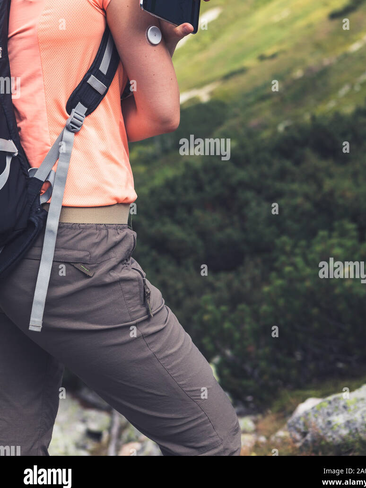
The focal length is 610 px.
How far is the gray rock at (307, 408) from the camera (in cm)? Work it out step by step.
Edges: (292, 417), (321, 398)
True size ≈ 25.5 cm
Size in the image = sqrt((321 - 292)^2 + (417 - 398)^2) = 35 px
Distance = focal length * true size / size in the image = 610 * 25.5 / 35 = 444.4 cm
